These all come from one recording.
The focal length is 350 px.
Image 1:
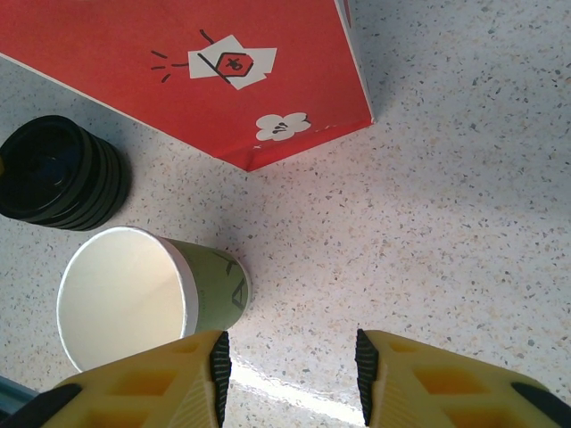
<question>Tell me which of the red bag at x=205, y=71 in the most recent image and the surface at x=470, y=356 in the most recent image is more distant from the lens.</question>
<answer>the surface at x=470, y=356 in the most recent image</answer>
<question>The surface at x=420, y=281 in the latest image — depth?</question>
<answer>23.9 cm</answer>
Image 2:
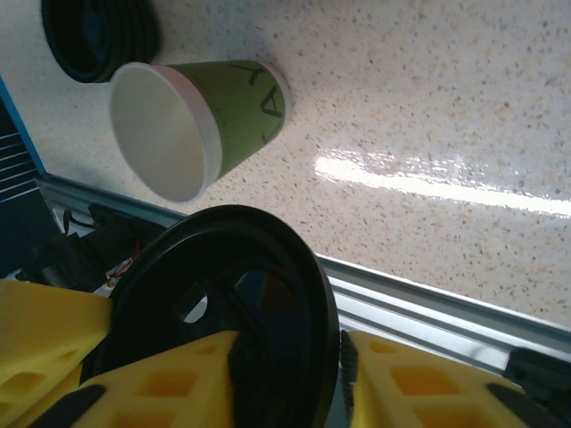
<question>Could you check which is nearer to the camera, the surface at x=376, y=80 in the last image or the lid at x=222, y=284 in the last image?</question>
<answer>the lid at x=222, y=284 in the last image</answer>
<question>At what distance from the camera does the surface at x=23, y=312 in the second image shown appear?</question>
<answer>11.2 cm</answer>
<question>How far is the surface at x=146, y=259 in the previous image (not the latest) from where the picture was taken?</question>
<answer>24.1 cm</answer>
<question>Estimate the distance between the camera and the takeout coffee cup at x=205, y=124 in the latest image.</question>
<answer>19.0 cm</answer>
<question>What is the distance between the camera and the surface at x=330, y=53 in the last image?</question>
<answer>23.8 cm</answer>
